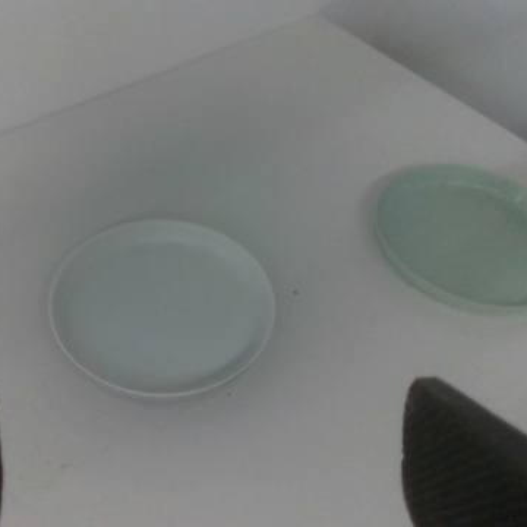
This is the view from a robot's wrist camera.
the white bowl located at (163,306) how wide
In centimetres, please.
18.8 cm
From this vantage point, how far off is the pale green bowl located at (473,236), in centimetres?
63.7 cm
